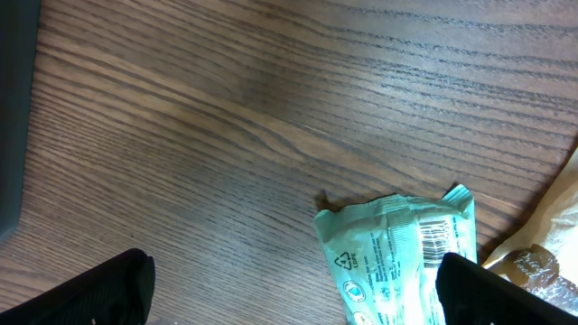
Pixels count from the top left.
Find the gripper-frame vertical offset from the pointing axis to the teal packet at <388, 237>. Down: 1.0 inches
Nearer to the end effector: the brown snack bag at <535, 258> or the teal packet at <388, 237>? The teal packet
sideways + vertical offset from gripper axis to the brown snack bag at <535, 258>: Right: 4.8 inches; down: 1.3 inches
